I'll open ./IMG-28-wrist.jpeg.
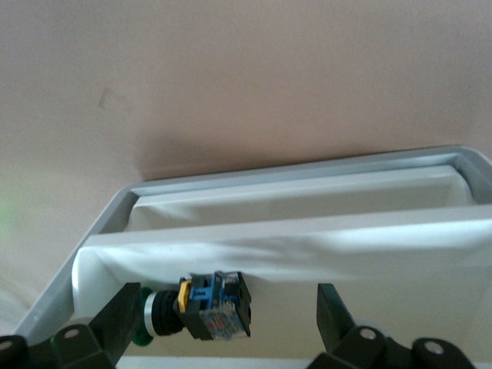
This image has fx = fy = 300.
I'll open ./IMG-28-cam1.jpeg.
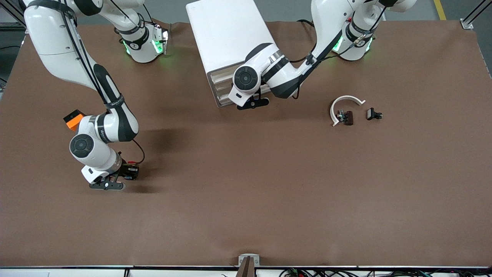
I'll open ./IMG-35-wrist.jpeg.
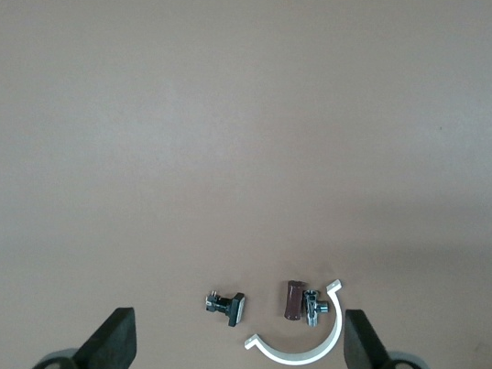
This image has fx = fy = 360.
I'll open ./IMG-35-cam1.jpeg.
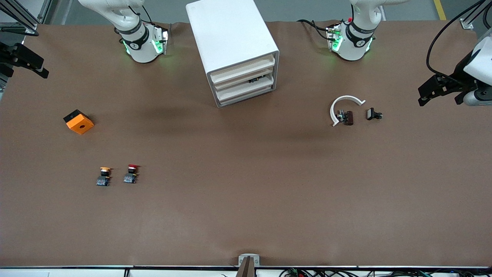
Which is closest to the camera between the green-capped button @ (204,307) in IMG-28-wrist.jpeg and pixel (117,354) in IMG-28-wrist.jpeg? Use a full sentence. For the green-capped button @ (204,307) in IMG-28-wrist.jpeg versus pixel (117,354) in IMG-28-wrist.jpeg, closer to the camera is pixel (117,354) in IMG-28-wrist.jpeg.
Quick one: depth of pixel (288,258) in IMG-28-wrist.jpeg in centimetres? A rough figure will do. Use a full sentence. The distance from the camera to pixel (288,258) in IMG-28-wrist.jpeg is 18 centimeters.
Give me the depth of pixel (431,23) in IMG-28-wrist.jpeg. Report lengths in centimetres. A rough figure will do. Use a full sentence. As far as I can tell, pixel (431,23) in IMG-28-wrist.jpeg is 17 centimeters from the camera.
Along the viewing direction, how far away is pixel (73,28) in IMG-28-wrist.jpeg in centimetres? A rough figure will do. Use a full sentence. The depth of pixel (73,28) in IMG-28-wrist.jpeg is 20 centimeters.
